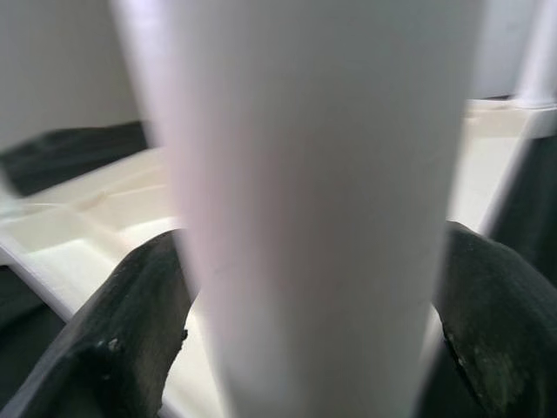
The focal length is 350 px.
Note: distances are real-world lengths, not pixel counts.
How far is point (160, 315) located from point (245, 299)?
17mm

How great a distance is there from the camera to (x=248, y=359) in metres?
0.07

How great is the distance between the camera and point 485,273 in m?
0.07

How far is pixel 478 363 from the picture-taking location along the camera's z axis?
6.9 centimetres

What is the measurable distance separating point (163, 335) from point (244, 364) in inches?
0.67

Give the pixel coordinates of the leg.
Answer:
[314, 192]

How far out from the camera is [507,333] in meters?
0.06

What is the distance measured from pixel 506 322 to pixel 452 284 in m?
0.01

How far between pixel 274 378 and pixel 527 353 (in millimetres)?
44

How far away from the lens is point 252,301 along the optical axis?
66 mm

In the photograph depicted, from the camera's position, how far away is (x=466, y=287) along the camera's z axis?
72 mm

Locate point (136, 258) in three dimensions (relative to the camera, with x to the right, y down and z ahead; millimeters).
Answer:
(-29, 11, 73)

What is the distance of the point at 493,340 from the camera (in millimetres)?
66

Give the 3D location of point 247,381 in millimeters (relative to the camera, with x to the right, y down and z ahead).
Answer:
(-6, 35, 69)

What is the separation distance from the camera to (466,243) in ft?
0.26
